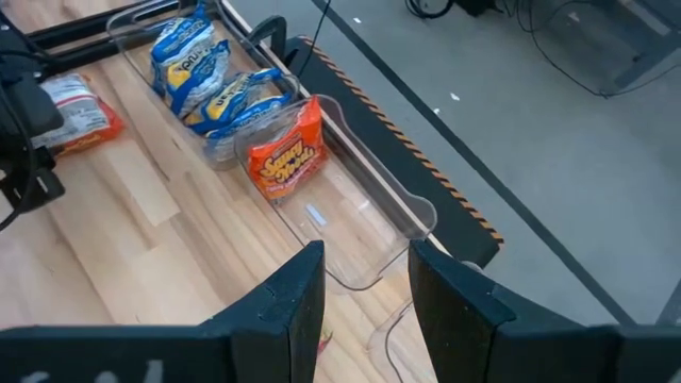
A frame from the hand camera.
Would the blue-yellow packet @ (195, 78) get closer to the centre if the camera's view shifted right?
no
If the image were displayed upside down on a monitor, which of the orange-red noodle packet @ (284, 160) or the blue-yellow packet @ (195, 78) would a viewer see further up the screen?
the orange-red noodle packet
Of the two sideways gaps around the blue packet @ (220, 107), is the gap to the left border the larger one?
no
